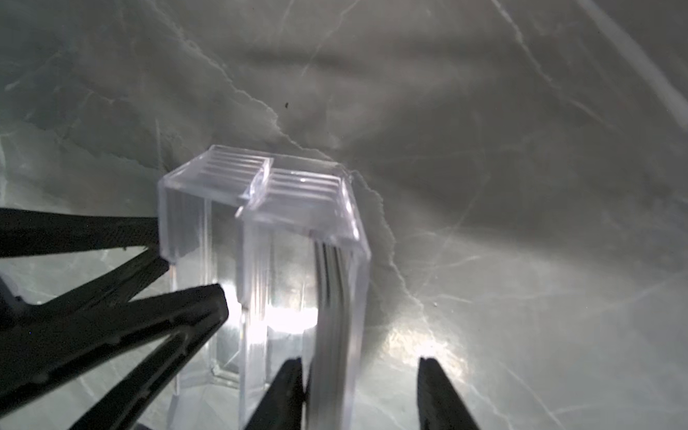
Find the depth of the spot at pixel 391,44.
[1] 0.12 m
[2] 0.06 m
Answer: 1
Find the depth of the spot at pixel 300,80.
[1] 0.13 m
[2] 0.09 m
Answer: 1
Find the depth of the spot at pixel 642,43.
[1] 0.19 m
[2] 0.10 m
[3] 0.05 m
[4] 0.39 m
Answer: 2
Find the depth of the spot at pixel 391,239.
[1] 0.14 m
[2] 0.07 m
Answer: 1
